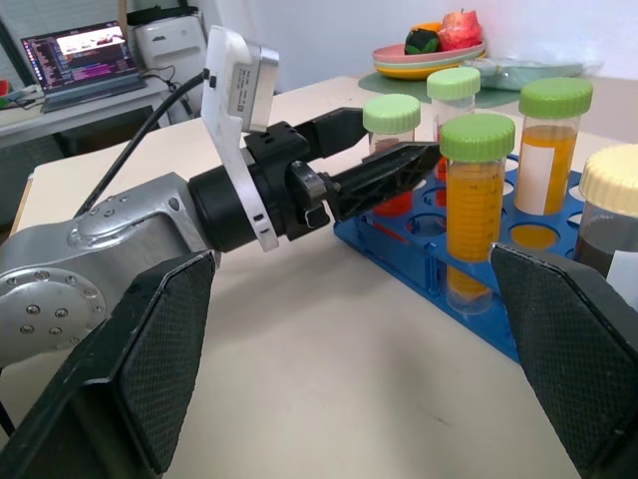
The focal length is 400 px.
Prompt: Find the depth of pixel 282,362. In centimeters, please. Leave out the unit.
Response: 23.5

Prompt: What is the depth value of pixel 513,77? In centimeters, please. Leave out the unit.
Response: 56.0

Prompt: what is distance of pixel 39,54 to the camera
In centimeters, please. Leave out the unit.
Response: 137.1

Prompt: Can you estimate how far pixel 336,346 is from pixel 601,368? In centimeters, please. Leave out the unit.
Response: 18.6

